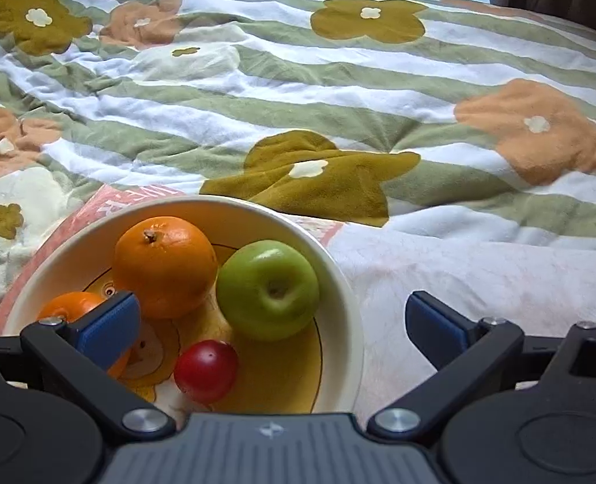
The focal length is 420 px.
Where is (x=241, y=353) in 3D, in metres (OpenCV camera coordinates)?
(-0.030, 0.061, 0.228)

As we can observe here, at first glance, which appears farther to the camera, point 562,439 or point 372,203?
point 372,203

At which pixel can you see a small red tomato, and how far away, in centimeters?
(205,370), 20.2 centimeters

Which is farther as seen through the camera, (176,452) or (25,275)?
(25,275)

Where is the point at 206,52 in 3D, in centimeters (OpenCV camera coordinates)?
(-19.1, -39.6, 82.5)

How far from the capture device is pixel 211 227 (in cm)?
26.9

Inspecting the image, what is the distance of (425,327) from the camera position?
123 millimetres

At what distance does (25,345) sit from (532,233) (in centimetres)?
58.5

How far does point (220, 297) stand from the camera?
21.1 centimetres

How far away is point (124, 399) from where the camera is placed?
6.5 centimetres

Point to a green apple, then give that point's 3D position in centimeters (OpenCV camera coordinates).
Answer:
(267, 291), at (-1.4, 2.4, 20.7)

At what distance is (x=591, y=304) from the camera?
236 millimetres

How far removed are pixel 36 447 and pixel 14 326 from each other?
0.659ft

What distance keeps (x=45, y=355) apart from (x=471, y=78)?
83.2 cm

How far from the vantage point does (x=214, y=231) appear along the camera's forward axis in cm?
27.0

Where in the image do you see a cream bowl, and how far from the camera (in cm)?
(345,301), 21.6 cm

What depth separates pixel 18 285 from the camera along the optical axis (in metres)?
0.26

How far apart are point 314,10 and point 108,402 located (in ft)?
3.36

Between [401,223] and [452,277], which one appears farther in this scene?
[401,223]

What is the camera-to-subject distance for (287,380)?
218 millimetres
